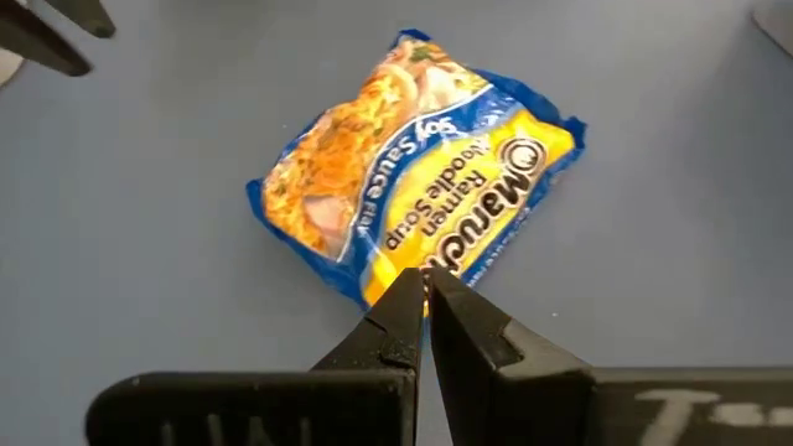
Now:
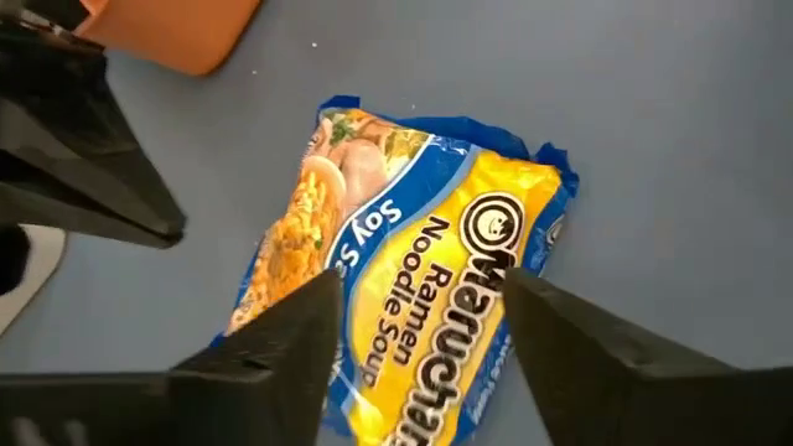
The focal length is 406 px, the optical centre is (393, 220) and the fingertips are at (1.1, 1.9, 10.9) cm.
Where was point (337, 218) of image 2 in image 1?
[401, 116]
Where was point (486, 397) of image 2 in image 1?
[478, 276]
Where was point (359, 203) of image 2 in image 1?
[424, 111]
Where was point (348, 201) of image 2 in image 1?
[416, 106]
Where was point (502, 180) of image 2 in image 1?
[537, 130]
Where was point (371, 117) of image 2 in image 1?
[446, 53]
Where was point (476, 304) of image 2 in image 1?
[493, 208]
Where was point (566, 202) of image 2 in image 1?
[569, 162]
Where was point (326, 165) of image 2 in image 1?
[403, 74]
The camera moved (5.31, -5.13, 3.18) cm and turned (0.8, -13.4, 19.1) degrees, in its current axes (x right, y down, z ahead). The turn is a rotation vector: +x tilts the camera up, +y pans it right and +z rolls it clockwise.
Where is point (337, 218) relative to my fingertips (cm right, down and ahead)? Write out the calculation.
In image 1: (401, 116)
Lens distortion: small
With the camera's turn undone = (401, 116) rotated by (-0.8, 13.4, -19.1) degrees = (461, 107)
Disparity in x = 461 − 337 = 124 px
Pixels from centre = 461 − 393 = 68 px
Depth = (focal length × move right − pixels from centre × move ahead) ÷ disparity = (406 × 5.31 − 68 × 3.18) ÷ 124 = (2155.86 − 216.24) ÷ 124 = 1939.62 ÷ 124 = 15.6 cm
Right of the camera = (x − centre x) × depth ÷ focal length = (337 − 393) × 15.6 ÷ 406 = -2.2 cm
Down from the camera = (y − centre y) × depth ÷ focal length = (218 − 220) × 15.6 ÷ 406 = -0.1 cm
Offset = (right, down, depth) − fingertips = (-2.2, -0.1, 15.6) − (1.1, 1.9, 10.9) = (-3.3, -2.0, 4.7) cm
Between the fingers? no
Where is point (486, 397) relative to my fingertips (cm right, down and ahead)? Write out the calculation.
In image 1: (478, 276)
Lens distortion: small
With the camera's turn undone = (478, 276) rotated by (-0.8, 13.4, -19.1) degrees = (599, 236)
Disparity in y = 236 − 397 = -161 px
Pixels from centre = 236 − 220 = 16 px
Depth = (focal length × move down − pixels from centre × move ahead) ÷ disparity = (406 × (-5.13) − 16 × 3.18) ÷ (-161) = (-2082.78 − 50.88) ÷ (-161) = -2133.66 ÷ (-161) = 13.3 cm
Right of the camera = (x − centre x) × depth ÷ focal length = (486 − 393) × 13.3 ÷ 406 = 3.0 cm
Down from the camera = (y − centre y) × depth ÷ focal length = (397 − 220) × 13.3 ÷ 406 = 5.8 cm
Offset = (right, down, depth) − fingertips = (3.0, 5.8, 13.3) − (1.1, 1.9, 10.9) = (1.9, 3.9, 2.4) cm
Between the fingers? no
